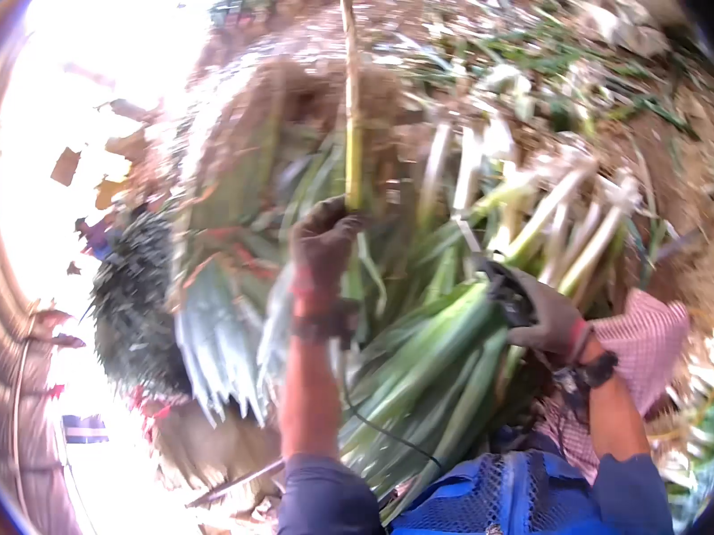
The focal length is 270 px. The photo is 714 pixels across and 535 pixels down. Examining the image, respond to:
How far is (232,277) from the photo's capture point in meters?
0.532

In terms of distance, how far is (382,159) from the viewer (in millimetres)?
625

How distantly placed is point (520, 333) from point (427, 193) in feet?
1.185

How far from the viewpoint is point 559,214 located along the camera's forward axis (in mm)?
406

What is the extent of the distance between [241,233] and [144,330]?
1.035m

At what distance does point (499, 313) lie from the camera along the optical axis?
381 millimetres

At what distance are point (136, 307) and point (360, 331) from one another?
4.129 ft

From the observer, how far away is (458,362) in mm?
380

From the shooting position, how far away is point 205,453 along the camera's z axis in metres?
0.784

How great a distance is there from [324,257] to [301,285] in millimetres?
41

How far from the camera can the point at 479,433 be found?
0.322m

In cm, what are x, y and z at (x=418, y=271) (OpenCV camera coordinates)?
(12.1, 0.8, 52.8)

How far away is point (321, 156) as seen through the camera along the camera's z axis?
0.522 m

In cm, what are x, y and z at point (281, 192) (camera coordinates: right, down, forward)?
(-15.9, -15.7, 54.3)

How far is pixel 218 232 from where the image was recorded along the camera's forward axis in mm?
525

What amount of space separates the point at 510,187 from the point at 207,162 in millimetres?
660

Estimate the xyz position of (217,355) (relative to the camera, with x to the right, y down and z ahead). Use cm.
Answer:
(-35.1, 21.9, 59.7)
